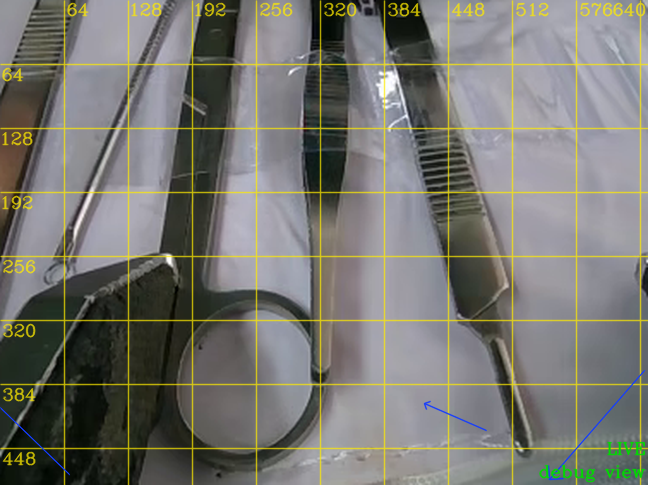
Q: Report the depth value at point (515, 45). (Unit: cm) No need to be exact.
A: 15
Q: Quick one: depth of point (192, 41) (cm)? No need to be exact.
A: 15
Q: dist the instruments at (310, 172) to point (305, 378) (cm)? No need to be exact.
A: 4
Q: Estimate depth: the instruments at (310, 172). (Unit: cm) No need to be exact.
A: 12
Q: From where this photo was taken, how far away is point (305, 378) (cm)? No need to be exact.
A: 10
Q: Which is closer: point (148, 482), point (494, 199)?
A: point (148, 482)
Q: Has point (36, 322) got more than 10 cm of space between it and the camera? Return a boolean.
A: False
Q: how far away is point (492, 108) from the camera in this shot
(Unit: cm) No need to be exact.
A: 13
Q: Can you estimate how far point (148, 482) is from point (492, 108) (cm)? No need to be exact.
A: 9
